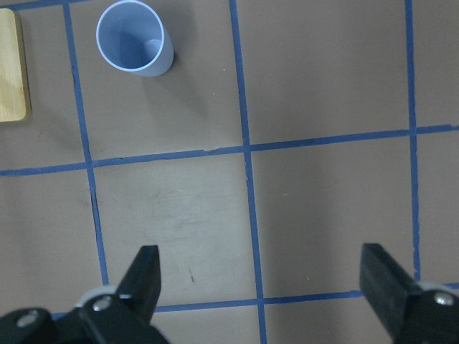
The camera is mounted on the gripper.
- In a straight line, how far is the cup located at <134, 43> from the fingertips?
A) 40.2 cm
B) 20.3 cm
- A
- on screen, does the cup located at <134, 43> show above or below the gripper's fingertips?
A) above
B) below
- A
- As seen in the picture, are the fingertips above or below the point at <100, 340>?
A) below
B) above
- B
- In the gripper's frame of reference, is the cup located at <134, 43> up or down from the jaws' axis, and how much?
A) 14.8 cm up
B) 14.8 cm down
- A
